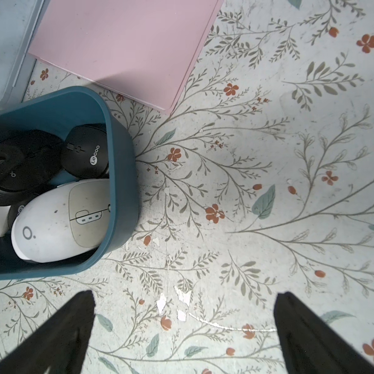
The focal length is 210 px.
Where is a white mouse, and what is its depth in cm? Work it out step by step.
Pixel: (58, 223)
Edge pixels: (54, 188), (72, 256)
Size in pixels = √((72 − 54)² + (256 − 188)²) = 70 px
Actual size ≈ 6.2 cm
Distance = focal length × actual size / size in pixels = 210 × 6.2 / 70 = 18.6 cm
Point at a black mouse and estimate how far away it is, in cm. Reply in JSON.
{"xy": [85, 152], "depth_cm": 23.1}
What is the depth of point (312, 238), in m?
0.19
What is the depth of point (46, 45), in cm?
29.5
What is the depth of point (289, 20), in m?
0.22
